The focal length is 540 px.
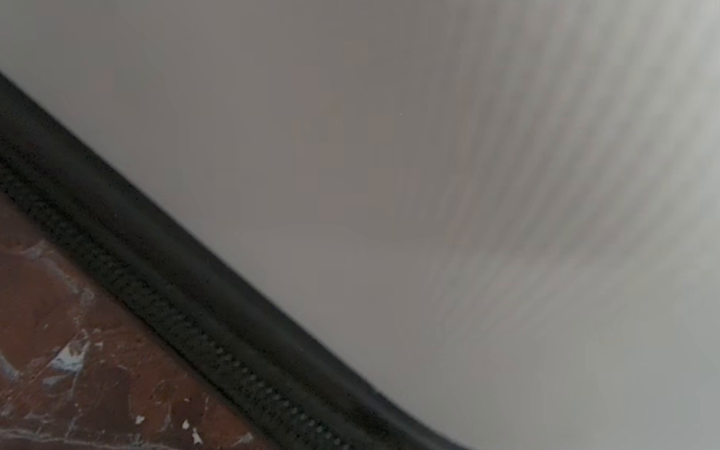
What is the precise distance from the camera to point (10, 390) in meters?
0.201

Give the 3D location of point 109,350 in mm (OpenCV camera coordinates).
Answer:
(-89, 42, 207)

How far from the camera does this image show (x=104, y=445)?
196 mm

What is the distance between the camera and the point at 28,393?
0.660 ft

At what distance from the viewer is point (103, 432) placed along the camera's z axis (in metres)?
0.197

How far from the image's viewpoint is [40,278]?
21.6 centimetres

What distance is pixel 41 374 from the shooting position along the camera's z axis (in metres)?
0.204

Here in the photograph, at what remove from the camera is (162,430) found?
0.650 feet

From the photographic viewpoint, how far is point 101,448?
0.196 m

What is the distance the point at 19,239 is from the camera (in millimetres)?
221
